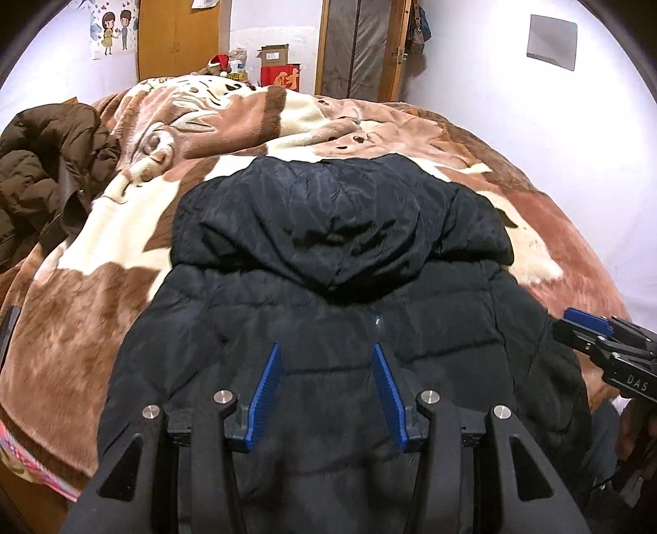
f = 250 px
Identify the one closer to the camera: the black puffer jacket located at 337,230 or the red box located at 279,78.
the black puffer jacket
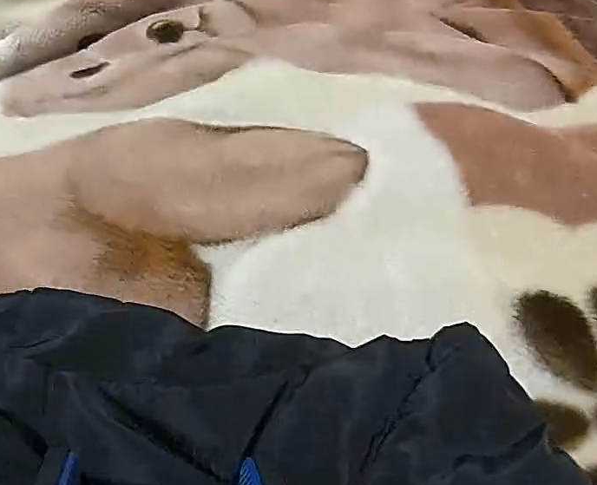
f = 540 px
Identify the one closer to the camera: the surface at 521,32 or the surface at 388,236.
the surface at 388,236
